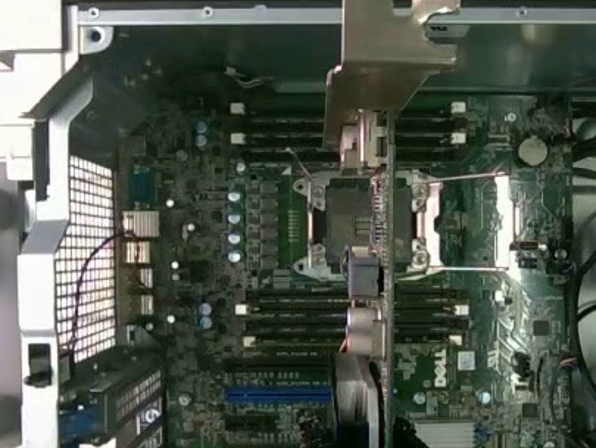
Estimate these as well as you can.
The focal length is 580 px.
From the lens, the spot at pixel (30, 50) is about 26.6 cm away.
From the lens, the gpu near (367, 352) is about 15.2 cm away.
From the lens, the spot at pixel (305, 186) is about 40.5 cm away.
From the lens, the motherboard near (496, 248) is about 35.3 cm away.
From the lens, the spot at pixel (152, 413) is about 37.3 cm away.
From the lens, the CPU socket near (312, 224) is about 40.2 cm away.
